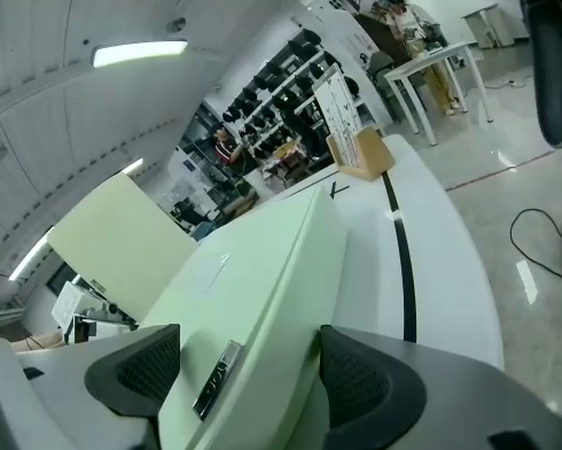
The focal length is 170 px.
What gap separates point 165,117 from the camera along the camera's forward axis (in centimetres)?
298.4

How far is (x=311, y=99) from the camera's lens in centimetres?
228.2

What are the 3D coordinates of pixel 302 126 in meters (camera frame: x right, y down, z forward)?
(0.328, -1.373, 2.332)

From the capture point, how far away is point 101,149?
189.8 cm

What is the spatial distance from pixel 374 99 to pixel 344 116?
120.28 inches

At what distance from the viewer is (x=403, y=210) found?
0.149m

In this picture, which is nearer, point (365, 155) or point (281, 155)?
point (365, 155)

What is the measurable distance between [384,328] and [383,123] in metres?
3.255

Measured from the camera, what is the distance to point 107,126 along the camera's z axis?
66.04 inches

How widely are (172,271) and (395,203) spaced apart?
0.429m

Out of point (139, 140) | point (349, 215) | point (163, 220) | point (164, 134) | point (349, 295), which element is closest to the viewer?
point (349, 295)

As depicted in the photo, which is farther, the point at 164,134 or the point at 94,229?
the point at 164,134

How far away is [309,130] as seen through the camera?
7.844 feet

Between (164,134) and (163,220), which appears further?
(164,134)

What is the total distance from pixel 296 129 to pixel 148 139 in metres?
3.194

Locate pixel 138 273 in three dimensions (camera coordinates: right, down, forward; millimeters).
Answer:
(-307, 102, 289)

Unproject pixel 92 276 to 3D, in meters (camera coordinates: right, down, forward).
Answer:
(-0.374, 0.096, 0.215)

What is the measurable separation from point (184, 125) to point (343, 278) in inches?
198.29

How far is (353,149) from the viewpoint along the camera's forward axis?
0.765 ft

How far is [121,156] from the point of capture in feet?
8.257

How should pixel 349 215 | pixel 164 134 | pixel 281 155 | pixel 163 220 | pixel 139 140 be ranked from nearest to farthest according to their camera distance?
1. pixel 349 215
2. pixel 163 220
3. pixel 281 155
4. pixel 139 140
5. pixel 164 134

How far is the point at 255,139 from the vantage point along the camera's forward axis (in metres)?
2.946

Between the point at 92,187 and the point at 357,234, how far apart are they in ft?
14.450
